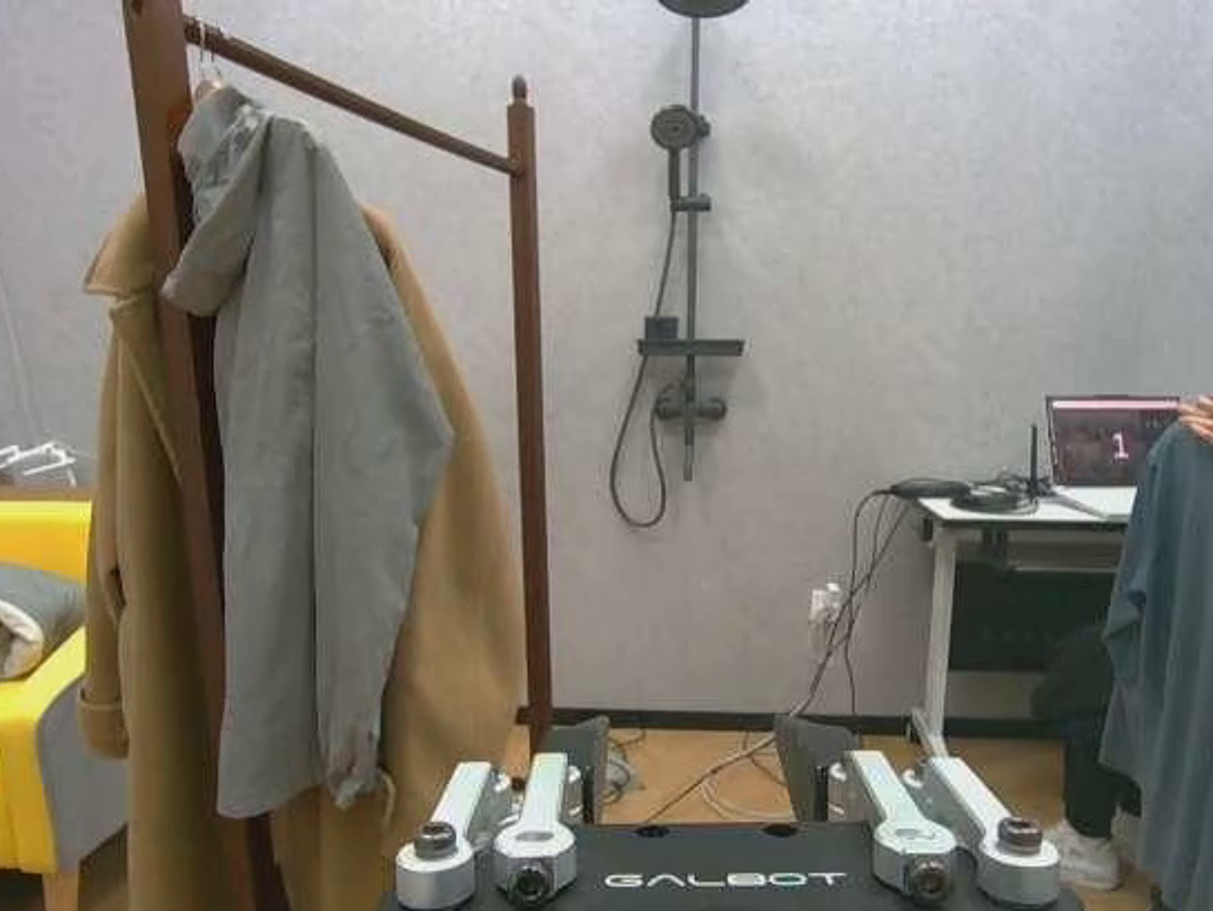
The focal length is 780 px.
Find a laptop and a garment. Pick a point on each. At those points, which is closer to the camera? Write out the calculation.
Laptop: at (1100, 435), depth: about 173.1 cm
Garment: at (332, 424), depth: about 61.1 cm
Compare the depths: 61.1 < 173.1
Closer to the camera: garment
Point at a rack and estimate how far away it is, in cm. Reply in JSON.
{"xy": [161, 34], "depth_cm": 67.1}
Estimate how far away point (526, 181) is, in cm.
126.4
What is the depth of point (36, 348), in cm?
204.0
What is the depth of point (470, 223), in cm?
190.5
